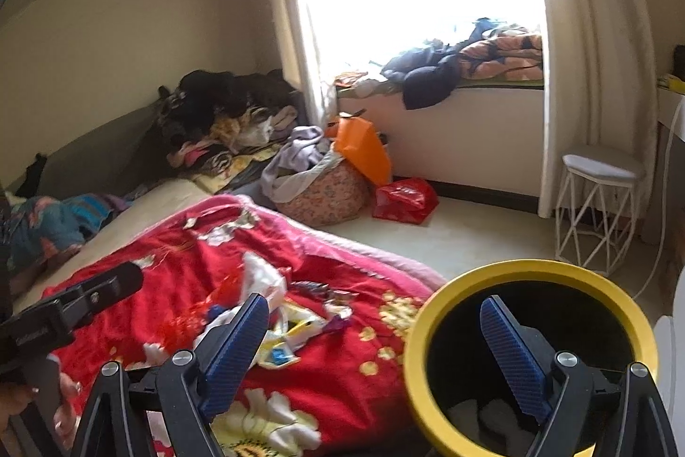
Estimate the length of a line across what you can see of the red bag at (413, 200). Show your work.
Real size ≈ 37.0 cm
Endpoints: (374, 195), (437, 204)
Apparent size = √((437 − 374)² + (204 − 195)²) = 64 px
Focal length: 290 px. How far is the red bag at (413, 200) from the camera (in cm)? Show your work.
Distance = focal length × real size / apparent size = 290 × 37.0 / 64 = 167.7 cm
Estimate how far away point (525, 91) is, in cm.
112.5
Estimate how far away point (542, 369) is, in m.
0.068
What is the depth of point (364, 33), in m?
2.032
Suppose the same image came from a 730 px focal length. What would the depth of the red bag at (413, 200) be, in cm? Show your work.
Distance = focal length × real size / apparent size = 730 × 37.0 / 64 = 422.0 cm
